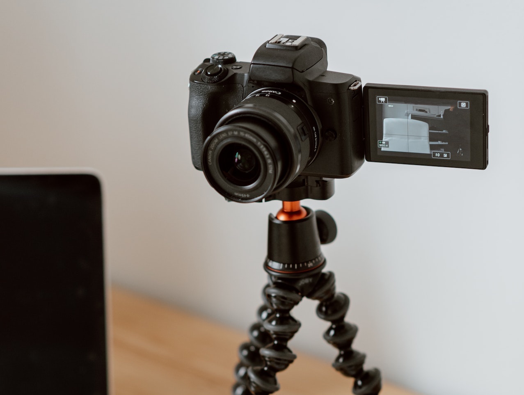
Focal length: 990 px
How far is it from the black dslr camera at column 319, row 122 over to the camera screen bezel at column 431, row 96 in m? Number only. 0.073
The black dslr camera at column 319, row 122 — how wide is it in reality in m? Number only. 0.098
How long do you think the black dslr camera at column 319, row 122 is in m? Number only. 0.186
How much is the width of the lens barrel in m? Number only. 0.057
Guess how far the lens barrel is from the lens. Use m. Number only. 0.589
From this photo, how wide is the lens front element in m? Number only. 0.029
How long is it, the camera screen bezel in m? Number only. 0.076
